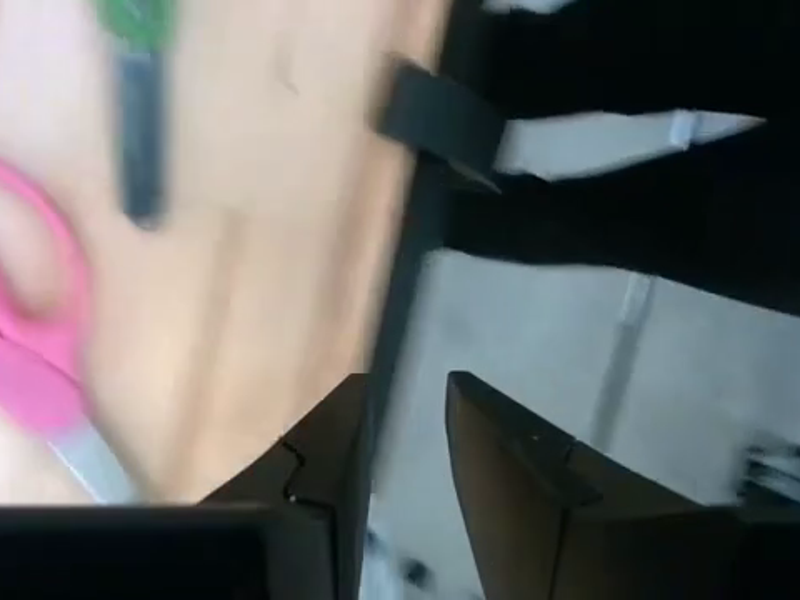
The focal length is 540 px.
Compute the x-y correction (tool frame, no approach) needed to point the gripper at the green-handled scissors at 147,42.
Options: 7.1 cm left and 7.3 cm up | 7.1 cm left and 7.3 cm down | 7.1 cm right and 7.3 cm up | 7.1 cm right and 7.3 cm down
7.1 cm left and 7.3 cm up
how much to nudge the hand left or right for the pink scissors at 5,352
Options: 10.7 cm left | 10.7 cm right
10.7 cm left
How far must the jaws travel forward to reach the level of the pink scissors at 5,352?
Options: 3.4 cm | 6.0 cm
3.4 cm
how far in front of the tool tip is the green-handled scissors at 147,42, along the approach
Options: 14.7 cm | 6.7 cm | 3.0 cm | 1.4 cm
6.7 cm
